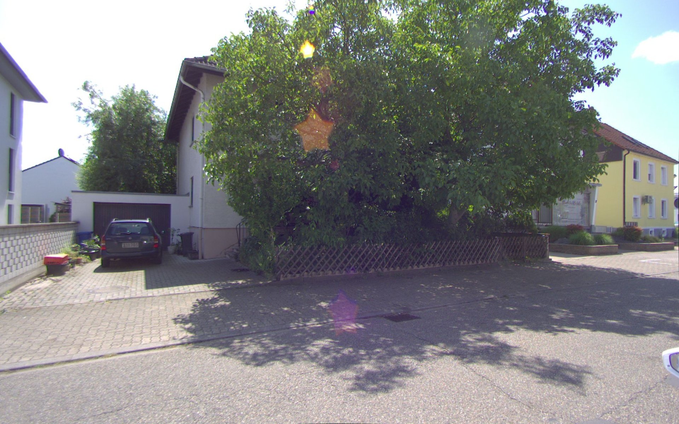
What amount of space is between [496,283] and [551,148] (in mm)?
3462

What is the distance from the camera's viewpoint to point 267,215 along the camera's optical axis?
879 cm

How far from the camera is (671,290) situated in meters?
7.52

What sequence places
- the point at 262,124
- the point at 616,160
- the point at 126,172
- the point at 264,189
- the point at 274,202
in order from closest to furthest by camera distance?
the point at 262,124
the point at 274,202
the point at 264,189
the point at 126,172
the point at 616,160

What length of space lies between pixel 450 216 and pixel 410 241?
11.0 feet

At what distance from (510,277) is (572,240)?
10.1 metres

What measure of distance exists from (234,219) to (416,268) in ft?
22.6

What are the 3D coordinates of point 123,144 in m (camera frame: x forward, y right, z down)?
(17.95, -11.24, -3.47)

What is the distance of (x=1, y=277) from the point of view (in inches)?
269

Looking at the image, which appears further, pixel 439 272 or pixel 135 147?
pixel 135 147

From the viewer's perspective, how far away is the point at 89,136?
1739cm

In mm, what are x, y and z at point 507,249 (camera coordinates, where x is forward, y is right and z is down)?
(12781, 6069, 1253)

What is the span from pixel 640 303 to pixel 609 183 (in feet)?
93.0

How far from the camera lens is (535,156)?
467 inches

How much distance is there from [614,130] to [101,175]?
44.4 meters

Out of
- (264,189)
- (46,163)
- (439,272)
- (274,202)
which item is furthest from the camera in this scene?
(46,163)

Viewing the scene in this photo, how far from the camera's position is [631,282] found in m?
8.78

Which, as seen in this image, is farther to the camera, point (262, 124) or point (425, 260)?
point (425, 260)

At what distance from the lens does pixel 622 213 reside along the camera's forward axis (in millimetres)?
28884

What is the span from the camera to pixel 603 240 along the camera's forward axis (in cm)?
1717

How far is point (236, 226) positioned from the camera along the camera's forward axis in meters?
13.1

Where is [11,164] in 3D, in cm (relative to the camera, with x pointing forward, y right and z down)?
(1826, -1734, -251)

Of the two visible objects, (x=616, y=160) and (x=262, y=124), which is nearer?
(x=262, y=124)
